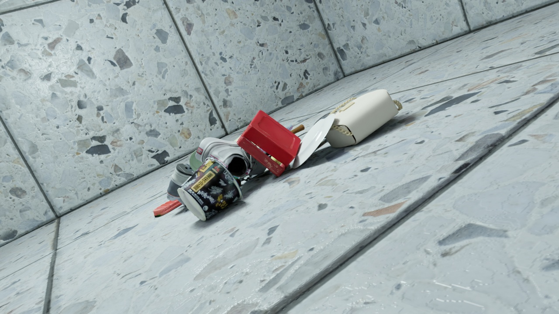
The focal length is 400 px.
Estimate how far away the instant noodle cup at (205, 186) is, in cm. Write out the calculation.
Opposite edges: (188, 209), (230, 172)
True size ≈ 14.0 cm
Apparent size = √((230 − 188)² + (209 − 172)²) = 56 px
Depth = focal length × true size / apparent size = 400 × 14.0 / 56 = 100.0 cm
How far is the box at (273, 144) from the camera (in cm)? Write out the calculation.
Opposite edges: (247, 126), (292, 161)
True size ≈ 16.0 cm
Apparent size = √((292 − 247)² + (161 − 126)²) = 57 px
Depth = focal length × true size / apparent size = 400 × 16.0 / 57 = 112.3 cm
